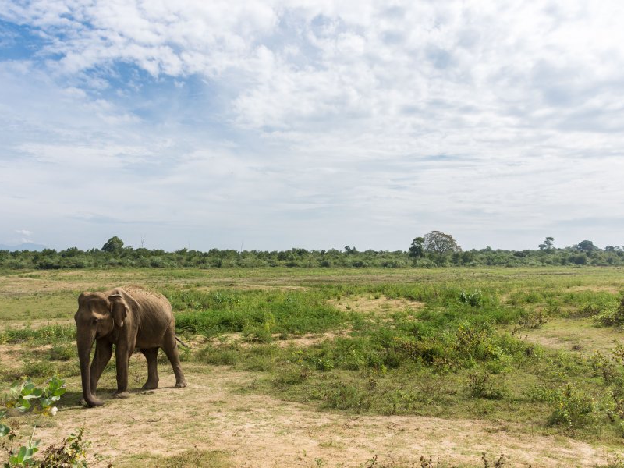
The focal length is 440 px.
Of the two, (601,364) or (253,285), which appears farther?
(253,285)

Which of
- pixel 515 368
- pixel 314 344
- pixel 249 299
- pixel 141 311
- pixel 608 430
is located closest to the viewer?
pixel 608 430

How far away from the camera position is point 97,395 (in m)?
9.07

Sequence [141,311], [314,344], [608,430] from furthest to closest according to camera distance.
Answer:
[314,344], [141,311], [608,430]

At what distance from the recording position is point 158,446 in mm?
6506

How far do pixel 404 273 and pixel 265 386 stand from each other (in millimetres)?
44347

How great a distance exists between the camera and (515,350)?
1288 cm

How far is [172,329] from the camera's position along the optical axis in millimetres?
10398

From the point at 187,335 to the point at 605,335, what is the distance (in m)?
13.9

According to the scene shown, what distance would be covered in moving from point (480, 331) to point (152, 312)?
10200 millimetres

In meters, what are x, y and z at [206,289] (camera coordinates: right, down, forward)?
(-7.12, 3.77, 29.64)

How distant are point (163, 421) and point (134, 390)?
2.38 m

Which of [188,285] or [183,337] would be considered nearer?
[183,337]

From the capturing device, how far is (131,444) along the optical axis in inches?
257

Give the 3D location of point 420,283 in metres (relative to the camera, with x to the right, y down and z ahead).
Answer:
(8.70, 4.00, 35.92)

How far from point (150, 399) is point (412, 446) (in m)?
5.28

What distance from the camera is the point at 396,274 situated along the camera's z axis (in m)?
49.9

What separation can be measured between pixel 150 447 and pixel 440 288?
2439 cm

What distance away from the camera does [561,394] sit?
8378mm

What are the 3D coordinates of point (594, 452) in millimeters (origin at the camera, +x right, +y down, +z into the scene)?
(4103, 3184, 6587)

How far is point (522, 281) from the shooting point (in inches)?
1513

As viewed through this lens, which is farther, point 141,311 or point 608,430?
point 141,311

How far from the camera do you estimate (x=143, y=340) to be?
31.8 ft
